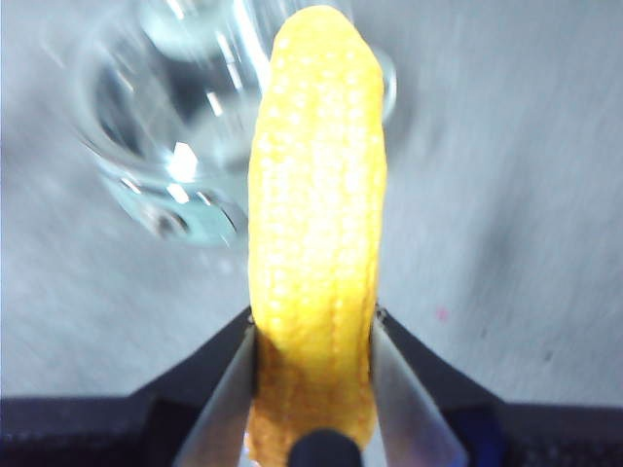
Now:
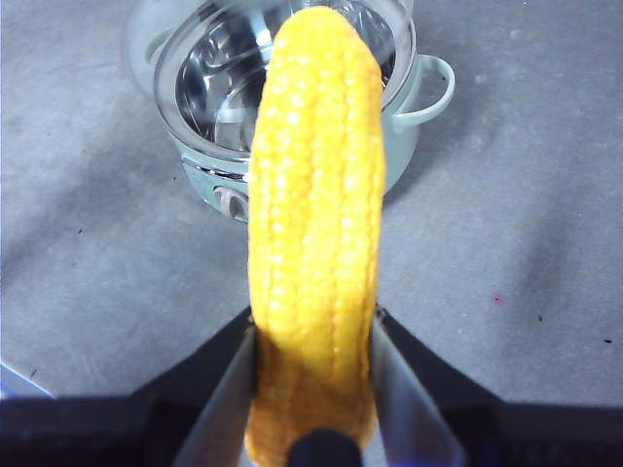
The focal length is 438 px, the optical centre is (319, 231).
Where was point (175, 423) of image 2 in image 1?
on the gripper
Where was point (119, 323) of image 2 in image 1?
[39, 354]
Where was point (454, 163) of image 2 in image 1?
[398, 172]
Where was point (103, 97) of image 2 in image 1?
[21, 98]
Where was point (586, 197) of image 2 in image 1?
[528, 207]
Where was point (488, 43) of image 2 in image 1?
[432, 45]
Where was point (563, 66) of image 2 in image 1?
[505, 70]
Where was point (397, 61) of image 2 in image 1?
hidden
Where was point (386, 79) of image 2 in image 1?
hidden
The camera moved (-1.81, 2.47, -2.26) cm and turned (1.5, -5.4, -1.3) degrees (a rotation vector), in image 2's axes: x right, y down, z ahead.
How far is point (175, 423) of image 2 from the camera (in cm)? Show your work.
Same point in image 1: it moves with the camera, so can't triangulate
Estimated depth ≈ 5.8 cm
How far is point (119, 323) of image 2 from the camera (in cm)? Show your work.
Same point in image 1: (39, 354)
Lens distortion: small
Corrected for the turn = (39, 354) rotated by (-1.5, 5.4, 1.3) degrees = (90, 354)
Disparity in y = 354 − 323 = 31 px
Pixels from centre = 354 − 231 = 123 px
Depth = (focal length × move down − pixels from centre × move ahead) / disparity = (438 × 2.47 − 123 × (-2.26)) / 31 = (1081.86 − (-277.98)) / 31 = 1359.84 / 31 = 43.9 cm
